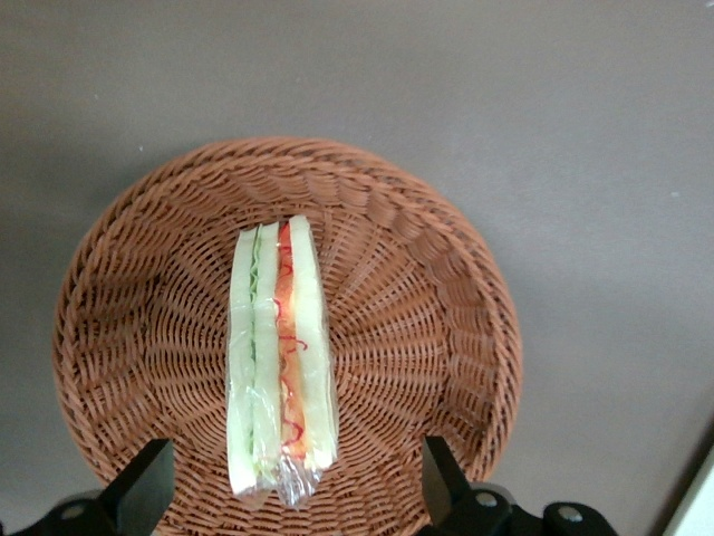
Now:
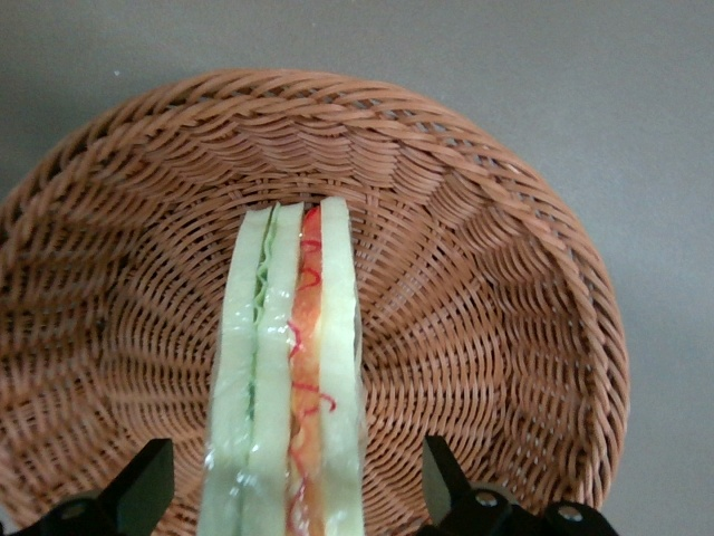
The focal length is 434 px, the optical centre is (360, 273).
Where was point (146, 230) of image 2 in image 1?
[171, 255]
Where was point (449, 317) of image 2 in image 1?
[393, 292]
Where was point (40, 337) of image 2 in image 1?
[104, 338]
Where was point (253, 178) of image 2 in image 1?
[243, 209]
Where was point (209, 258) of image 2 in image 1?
[217, 269]
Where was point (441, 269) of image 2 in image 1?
[383, 258]
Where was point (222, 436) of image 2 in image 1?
[236, 371]
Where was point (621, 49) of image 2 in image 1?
[489, 90]
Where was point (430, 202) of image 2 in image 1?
[368, 211]
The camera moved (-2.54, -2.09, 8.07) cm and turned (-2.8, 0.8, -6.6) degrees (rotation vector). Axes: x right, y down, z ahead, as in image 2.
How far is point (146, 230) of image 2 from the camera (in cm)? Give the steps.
Match in image 1: (171, 255)
Lens distortion: small
With the camera's turn undone = (171, 255) rotated by (2.8, -0.8, 6.6) degrees = (167, 211)
Disparity in x = 167 − 146 = 21 px
Pixels from centre = 167 − 360 = -193 px
Depth = (focal length × move right − pixels from centre × move ahead) ÷ disparity = (434 × (-2.54) − (-193) × 8.07) ÷ 21 = (-1102.36 − (-1557.51)) ÷ 21 = 455.15 ÷ 21 = 21.7 cm
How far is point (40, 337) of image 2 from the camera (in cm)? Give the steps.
Match in image 1: (104, 338)
Lens distortion: small
With the camera's turn undone = (104, 338) rotated by (2.8, -0.8, 6.6) degrees = (92, 287)
Disparity in x = 92 − 40 = 52 px
Pixels from centre = 92 − 360 = -268 px
Depth = (focal length × move right − pixels from centre × move ahead) ÷ disparity = (434 × (-2.54) − (-268) × 8.07) ÷ 52 = (-1102.36 − (-2162.76)) ÷ 52 = 1060.4 ÷ 52 = 20.4 cm
